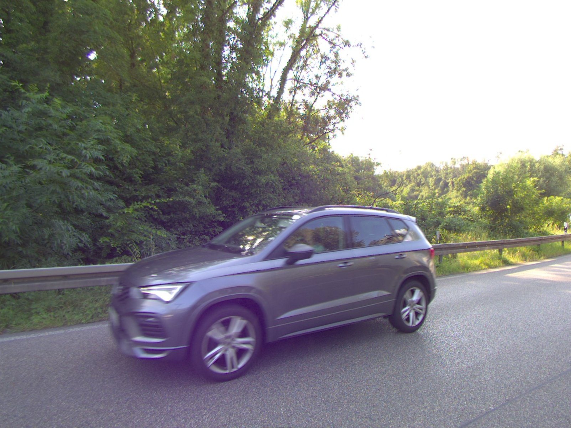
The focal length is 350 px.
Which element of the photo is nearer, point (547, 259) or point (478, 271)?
point (478, 271)

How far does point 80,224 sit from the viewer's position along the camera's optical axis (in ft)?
26.3

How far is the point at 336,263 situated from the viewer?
3.92 metres

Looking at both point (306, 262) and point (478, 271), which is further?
point (478, 271)

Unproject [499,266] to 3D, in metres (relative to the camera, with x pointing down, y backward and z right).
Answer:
(1.56, -10.86, 6.66)

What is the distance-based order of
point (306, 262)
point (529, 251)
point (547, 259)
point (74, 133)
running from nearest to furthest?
point (306, 262) < point (74, 133) < point (547, 259) < point (529, 251)

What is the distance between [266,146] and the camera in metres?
17.9

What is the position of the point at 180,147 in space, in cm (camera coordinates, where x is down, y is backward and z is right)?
(-247, -1373, -407)

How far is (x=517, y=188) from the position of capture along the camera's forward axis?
18943 mm

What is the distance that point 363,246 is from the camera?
154 inches

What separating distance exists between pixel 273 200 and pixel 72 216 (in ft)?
25.6

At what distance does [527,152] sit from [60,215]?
51532 millimetres

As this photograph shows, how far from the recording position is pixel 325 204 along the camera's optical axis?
59.6 feet

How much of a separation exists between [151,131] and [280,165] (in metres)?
7.32

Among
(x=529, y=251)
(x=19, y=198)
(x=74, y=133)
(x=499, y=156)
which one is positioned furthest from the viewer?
(x=499, y=156)

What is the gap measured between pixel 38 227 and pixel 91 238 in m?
2.60

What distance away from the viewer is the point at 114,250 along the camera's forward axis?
832 centimetres

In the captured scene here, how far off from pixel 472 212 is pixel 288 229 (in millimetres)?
25423

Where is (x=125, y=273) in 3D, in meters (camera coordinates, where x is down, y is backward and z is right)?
(0.89, -5.51, -2.51)

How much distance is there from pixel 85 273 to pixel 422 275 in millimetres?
4861

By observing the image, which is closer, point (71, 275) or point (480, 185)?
point (71, 275)

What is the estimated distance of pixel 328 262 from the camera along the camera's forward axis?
12.6 ft

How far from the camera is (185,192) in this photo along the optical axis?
1169 centimetres
